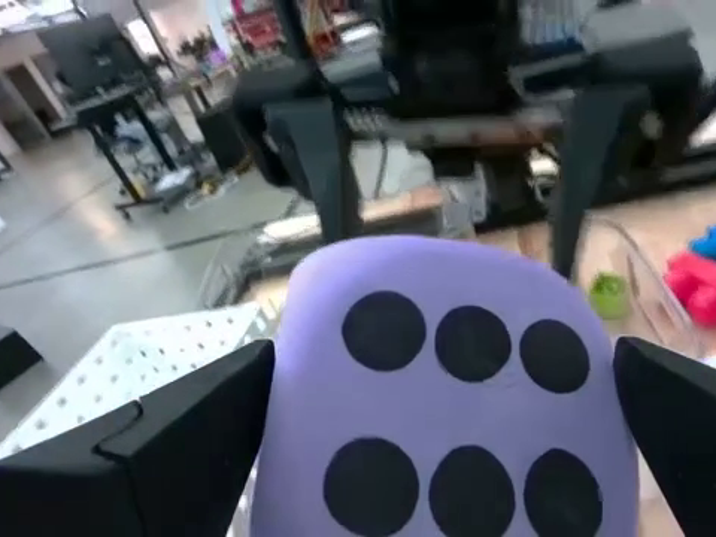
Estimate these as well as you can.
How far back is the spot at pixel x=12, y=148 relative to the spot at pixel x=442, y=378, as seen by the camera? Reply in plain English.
In this image, the spot at pixel x=12, y=148 is behind the spot at pixel x=442, y=378 by roughly 5876 millimeters.
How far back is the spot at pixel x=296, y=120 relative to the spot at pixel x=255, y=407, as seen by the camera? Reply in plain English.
In this image, the spot at pixel x=296, y=120 is behind the spot at pixel x=255, y=407 by roughly 99 millimeters.
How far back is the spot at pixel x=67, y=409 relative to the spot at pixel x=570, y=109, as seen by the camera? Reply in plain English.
In this image, the spot at pixel x=67, y=409 is behind the spot at pixel x=570, y=109 by roughly 193 millimeters.
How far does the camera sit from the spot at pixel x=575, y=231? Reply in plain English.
The distance from the camera to the spot at pixel x=575, y=231 is 162 millimeters.
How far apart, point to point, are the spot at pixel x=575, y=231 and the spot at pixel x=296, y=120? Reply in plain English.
The real-world distance between the spot at pixel x=575, y=231 and the spot at pixel x=296, y=120 is approximately 115 millimeters.
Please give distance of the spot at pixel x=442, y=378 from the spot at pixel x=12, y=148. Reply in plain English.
The 3D distance between the spot at pixel x=442, y=378 and the spot at pixel x=12, y=148 comes to 7249 millimeters.
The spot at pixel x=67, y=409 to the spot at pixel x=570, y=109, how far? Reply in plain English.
Measured in 3D, the distance from the spot at pixel x=67, y=409 to the spot at pixel x=570, y=109 is 386 millimeters.
